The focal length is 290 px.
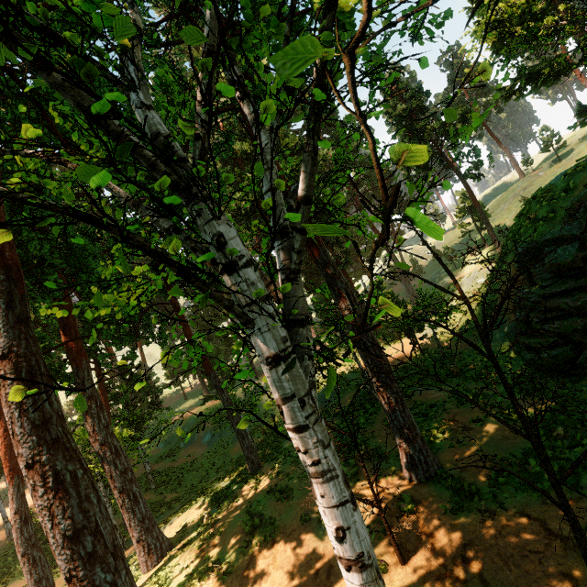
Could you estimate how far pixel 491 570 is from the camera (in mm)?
6625

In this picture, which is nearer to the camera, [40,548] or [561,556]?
[561,556]

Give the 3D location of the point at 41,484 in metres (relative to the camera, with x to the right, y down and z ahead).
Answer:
(-5.44, 4.13, 6.34)

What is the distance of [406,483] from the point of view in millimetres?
10391

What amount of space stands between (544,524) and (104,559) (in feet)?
34.2

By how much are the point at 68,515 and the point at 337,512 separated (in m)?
6.20

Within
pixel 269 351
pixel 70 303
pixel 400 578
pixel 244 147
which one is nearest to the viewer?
pixel 269 351

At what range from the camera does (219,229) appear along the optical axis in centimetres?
421

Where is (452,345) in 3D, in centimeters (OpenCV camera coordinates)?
(1182, 385, 2180)

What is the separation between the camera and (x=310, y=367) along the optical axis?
4.48 metres

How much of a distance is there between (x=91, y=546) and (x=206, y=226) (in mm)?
7456

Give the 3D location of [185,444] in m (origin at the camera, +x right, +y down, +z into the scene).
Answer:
(-11.85, 16.59, 32.28)

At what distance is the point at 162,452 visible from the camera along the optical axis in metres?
32.8

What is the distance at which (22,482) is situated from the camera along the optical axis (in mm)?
10867

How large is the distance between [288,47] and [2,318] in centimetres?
931

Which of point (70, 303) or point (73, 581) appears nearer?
point (73, 581)

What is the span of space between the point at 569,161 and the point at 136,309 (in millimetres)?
58567

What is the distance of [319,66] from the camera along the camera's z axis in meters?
3.41

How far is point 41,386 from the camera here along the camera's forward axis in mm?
6855

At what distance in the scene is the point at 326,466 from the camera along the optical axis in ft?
13.1

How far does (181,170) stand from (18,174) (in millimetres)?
4365

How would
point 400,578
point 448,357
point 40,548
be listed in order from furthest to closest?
point 448,357, point 40,548, point 400,578

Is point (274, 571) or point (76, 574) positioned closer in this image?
point (76, 574)
